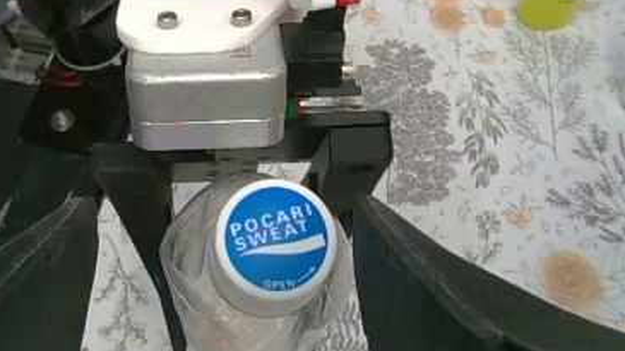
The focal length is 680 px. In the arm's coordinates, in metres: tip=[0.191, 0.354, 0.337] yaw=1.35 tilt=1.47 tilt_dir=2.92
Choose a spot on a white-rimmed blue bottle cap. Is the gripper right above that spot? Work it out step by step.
White-rimmed blue bottle cap: at (273, 261)
Going straight down, the gripper lands at: (225, 222)
Offset right in the picture ~ 0.011 m
Offset up in the picture ~ -0.009 m
Picture right, in the arm's axes = (cos(yaw), sin(yaw)) = (cos(1.35), sin(1.35)) = (0.219, 0.976)
Picture up, in the arm's axes = (-sin(yaw), cos(yaw)) = (-0.976, 0.219)
Move = offset right * picture right + offset up * picture up = 0.011 * (0.219, 0.976) + (-0.009) * (-0.976, 0.219) = (0.011, 0.009) m
Target = tip + move = (0.191, 0.354) + (0.011, 0.009) = (0.202, 0.363) m
Length of the move = sqrt(0.011**2 + 0.009**2) = 0.014 m
Lined up (within 0.02 m)? 0.014 < 0.02, so yes
